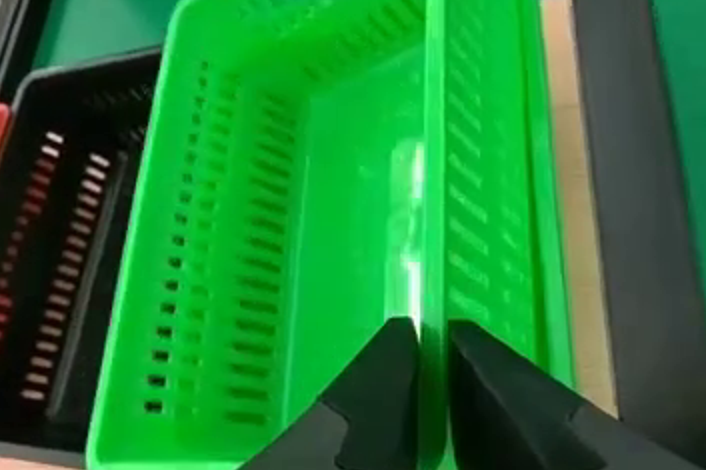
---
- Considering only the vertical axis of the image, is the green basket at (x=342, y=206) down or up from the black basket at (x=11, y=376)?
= up
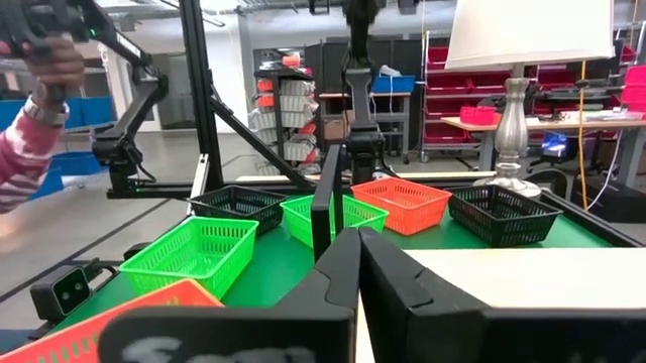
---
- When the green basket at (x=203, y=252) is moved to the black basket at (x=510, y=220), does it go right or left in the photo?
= right
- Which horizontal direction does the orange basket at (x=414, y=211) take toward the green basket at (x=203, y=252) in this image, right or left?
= left
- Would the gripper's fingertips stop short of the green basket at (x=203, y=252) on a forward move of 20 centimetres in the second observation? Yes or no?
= Yes.
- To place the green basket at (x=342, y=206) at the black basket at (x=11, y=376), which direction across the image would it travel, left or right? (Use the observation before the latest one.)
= left
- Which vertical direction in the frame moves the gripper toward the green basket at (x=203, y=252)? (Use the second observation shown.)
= down
